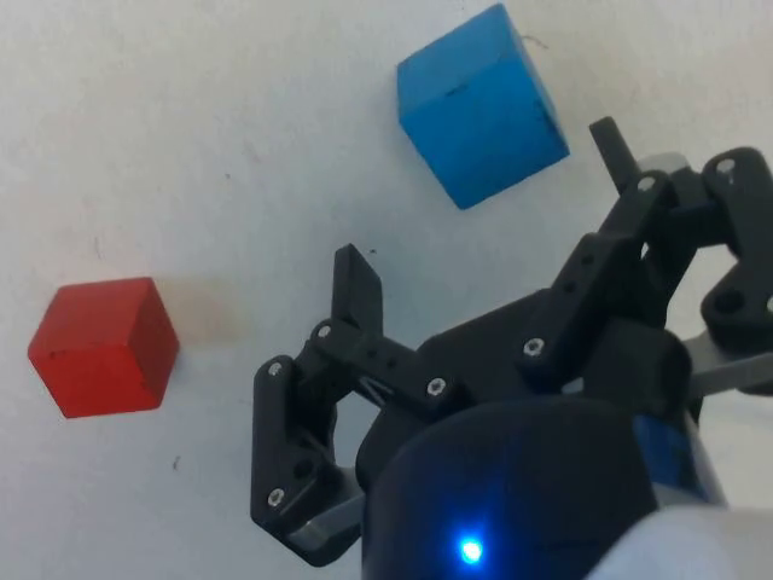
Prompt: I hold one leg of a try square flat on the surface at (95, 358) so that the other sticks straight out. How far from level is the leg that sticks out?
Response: 90 degrees

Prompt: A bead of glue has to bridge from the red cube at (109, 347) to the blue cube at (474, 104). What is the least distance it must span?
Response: 16.6 centimeters

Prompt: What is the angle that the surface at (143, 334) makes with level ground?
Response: 89 degrees

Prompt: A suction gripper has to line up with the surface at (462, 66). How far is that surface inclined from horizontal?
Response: 88 degrees

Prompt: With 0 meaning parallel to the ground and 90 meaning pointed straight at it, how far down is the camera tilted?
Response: 51 degrees

